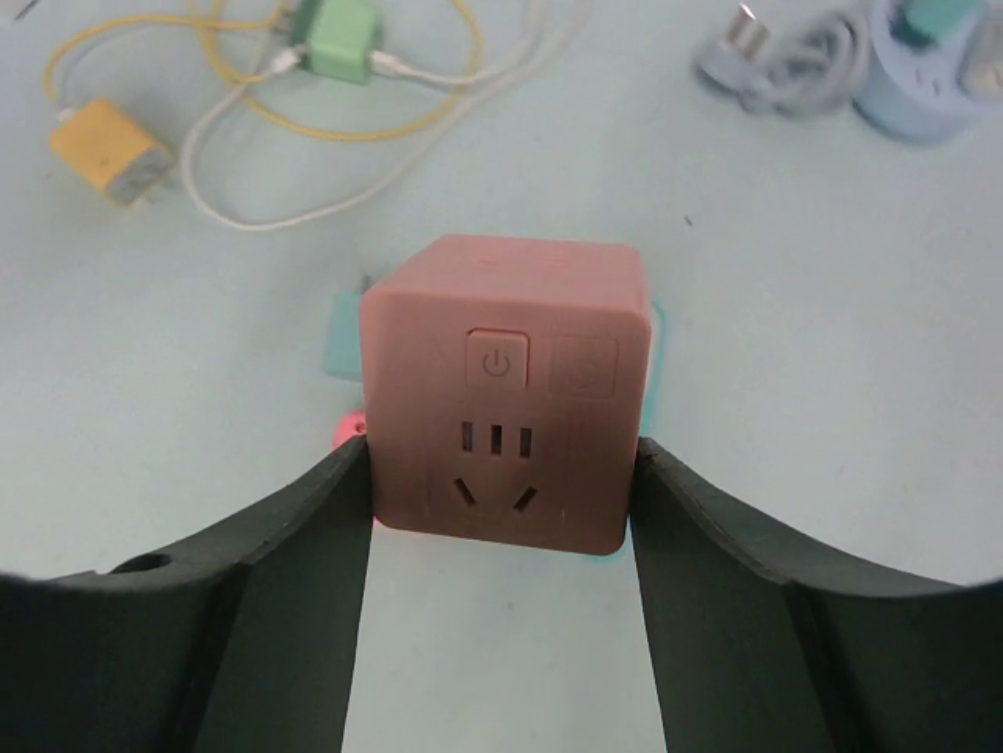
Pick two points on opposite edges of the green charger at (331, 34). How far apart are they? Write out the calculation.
True size ≈ 4.8 cm
Endpoints: (294, 24), (376, 46)
Size in pixels = √((376 - 294)² + (46 - 24)²) = 85 px
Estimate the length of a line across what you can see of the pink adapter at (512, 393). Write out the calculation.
True size ≈ 5.6 cm
Endpoints: (364, 386), (641, 400)
Size in pixels = √((641 - 364)² + (400 - 386)²) = 277 px
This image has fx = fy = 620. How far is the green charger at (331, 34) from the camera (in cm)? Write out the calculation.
Distance = focal length × true size / size in pixels = 620 × 4.8 / 85 = 35.0 cm
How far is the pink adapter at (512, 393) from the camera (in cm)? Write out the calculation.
Distance = focal length × true size / size in pixels = 620 × 5.6 / 277 = 12.5 cm
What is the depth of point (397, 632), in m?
0.317
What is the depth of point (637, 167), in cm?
37.8
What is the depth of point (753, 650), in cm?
7.2
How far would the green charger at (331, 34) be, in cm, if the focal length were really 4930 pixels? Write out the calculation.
Distance = focal length × true size / size in pixels = 4930 × 4.8 / 85 = 278.4 cm
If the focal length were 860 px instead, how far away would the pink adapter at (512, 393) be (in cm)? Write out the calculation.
Distance = focal length × true size / size in pixels = 860 × 5.6 / 277 = 17.4 cm
